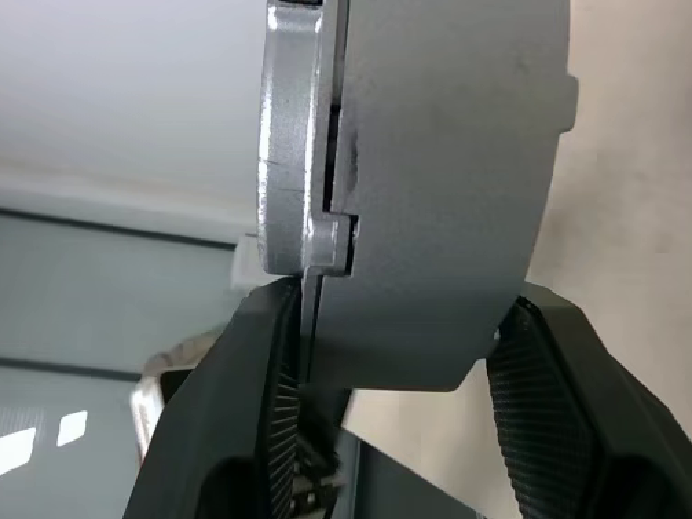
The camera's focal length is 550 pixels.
Q1. dist pixel x=204, y=376 to pixel x=501, y=226?
a. 42 mm b. 24 mm c. 76 mm d. 13 mm
A1. a

Q2. dist pixel x=658, y=183 to pixel x=270, y=51?
a. 91 mm b. 264 mm c. 155 mm
A2. c

Q3. dist pixel x=636, y=234 to pixel x=373, y=362?
a. 141 mm b. 226 mm
A3. a

Q4. depth of pixel x=373, y=362
a. 85 mm b. 162 mm
A4. a

Q5. Is pixel x=270, y=51 more in the foreground than pixel x=636, y=234?
a. Yes b. No
A5. a

Q6. Depth reading at pixel x=501, y=226?
a. 111 mm b. 265 mm c. 71 mm d. 171 mm
A6. c

Q7. From where this photo was taken, how far away is pixel x=204, y=376?
a. 294 mm b. 111 mm c. 180 mm d. 68 mm
A7. d

Q8. Distance of pixel x=348, y=97 from camera < 40 mm?
a. No b. Yes
A8. a

